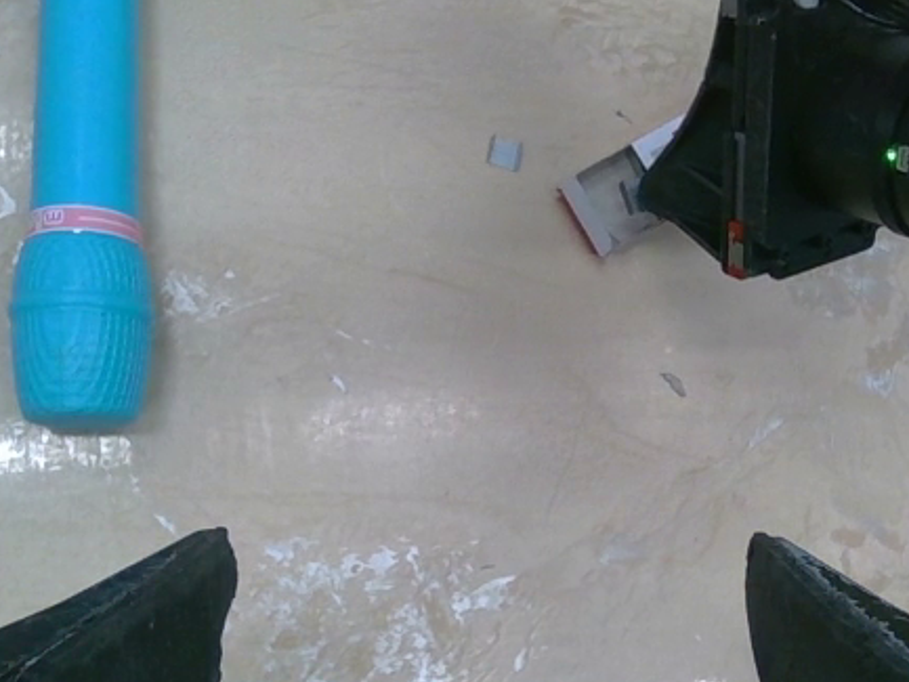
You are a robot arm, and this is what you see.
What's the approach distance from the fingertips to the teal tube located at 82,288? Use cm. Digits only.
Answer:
14.1
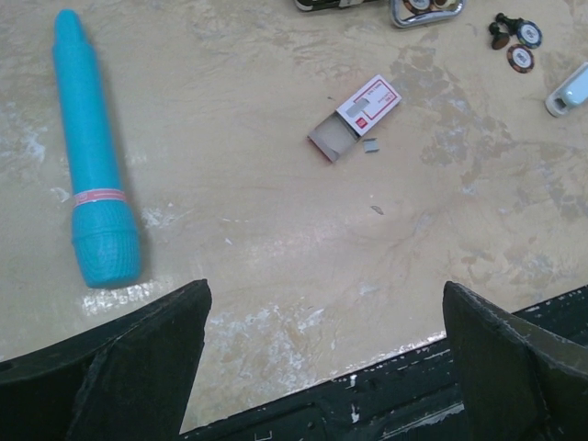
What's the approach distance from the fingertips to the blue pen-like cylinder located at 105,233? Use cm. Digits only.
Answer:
10.4
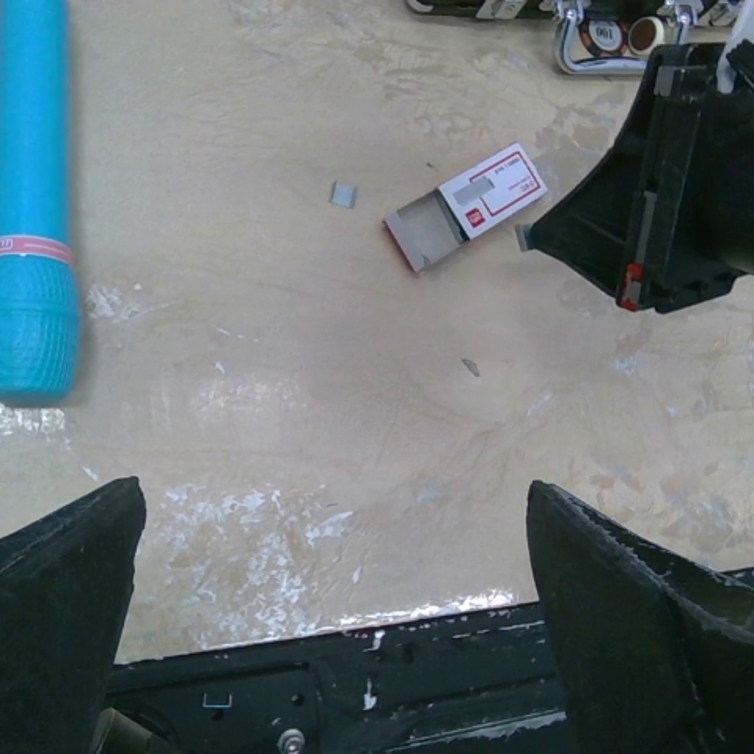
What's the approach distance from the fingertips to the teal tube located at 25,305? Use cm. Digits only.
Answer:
13.7
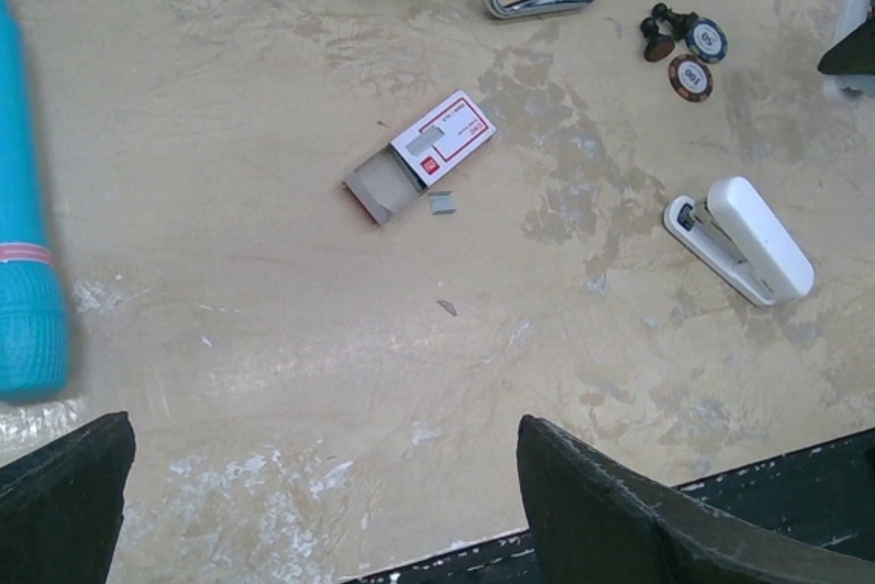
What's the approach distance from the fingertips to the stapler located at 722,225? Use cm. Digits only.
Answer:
25.2
